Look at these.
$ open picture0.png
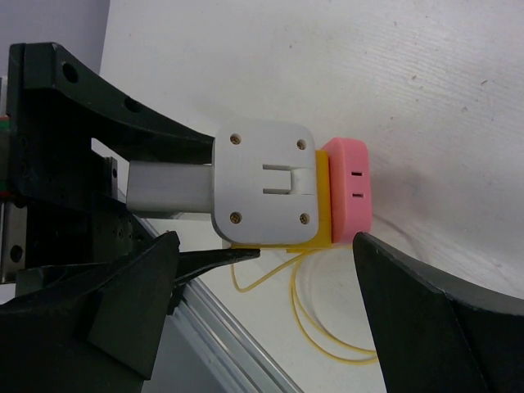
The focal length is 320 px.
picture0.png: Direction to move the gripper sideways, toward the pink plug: right.
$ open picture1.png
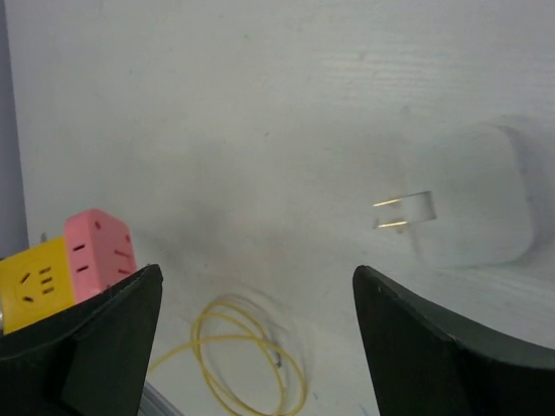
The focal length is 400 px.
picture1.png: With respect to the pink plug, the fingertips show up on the right side of the frame.
